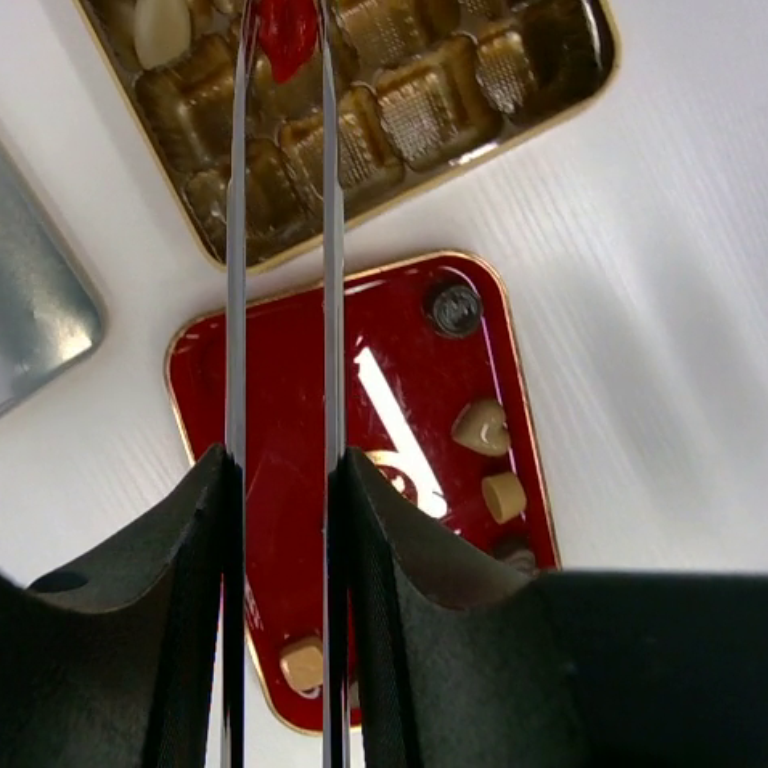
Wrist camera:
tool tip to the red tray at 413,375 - 18.2 centimetres.
